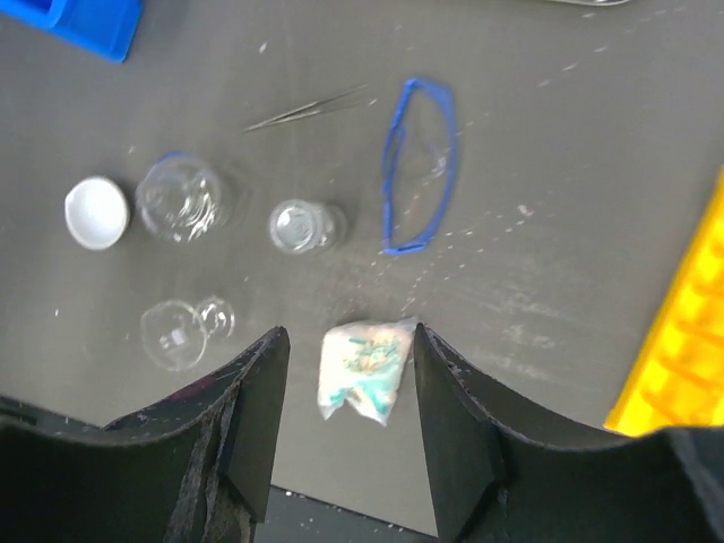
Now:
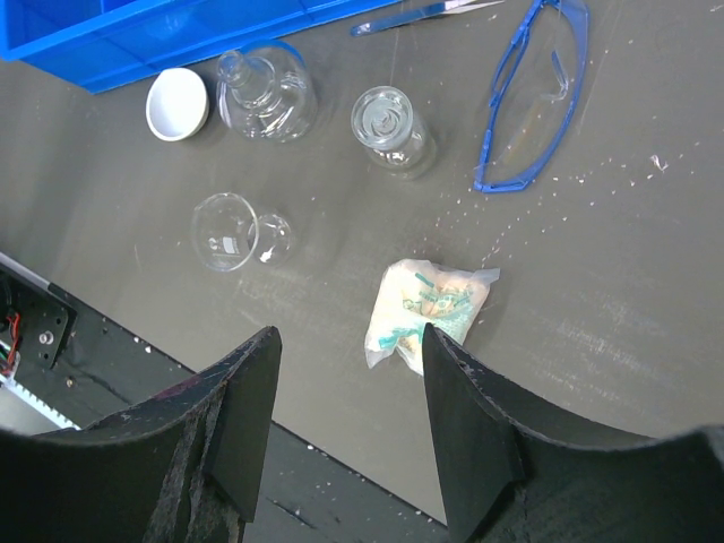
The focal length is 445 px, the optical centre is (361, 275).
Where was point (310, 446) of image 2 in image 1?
[288, 492]
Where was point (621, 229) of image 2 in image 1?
[506, 267]
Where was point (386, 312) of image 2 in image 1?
[330, 374]
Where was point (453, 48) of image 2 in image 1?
[343, 131]
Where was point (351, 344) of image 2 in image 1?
[306, 399]
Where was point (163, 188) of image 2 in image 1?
[100, 289]
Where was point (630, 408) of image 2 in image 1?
hidden
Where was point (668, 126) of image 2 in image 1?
[526, 180]
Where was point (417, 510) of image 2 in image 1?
[390, 524]
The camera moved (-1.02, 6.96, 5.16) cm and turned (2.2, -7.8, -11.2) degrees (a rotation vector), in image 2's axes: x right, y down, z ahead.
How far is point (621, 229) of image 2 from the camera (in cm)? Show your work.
In image 1: (506, 267)
Lens distortion: small
Without the rotation = (506, 267) rotated by (-2.2, 7.8, 11.2) degrees = (573, 320)
Disparity in y = 320 - 229 = 91 px
Pixels from centre = 320 - 275 = 45 px
Depth = (focal length * move down - pixels from centre * move ahead) / disparity = (445 * 6.96 - 45 * 5.16) / 91 = (3097.2 - 232.2) / 91 = 2865 / 91 = 31.5 cm
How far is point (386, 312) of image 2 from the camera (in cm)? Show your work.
In image 1: (330, 374)
Lens distortion: small
Without the rotation = (330, 374) rotated by (-2.2, 7.8, 11.2) degrees = (370, 390)
Disparity in y = 390 - 312 = 78 px
Pixels from centre = 390 - 275 = 115 px
Depth = (focal length * move down - pixels from centre * move ahead) / disparity = (445 * 6.96 - 115 * 5.16) / 78 = (3097.2 - 593.4) / 78 = 2503.8 / 78 = 32.1 cm
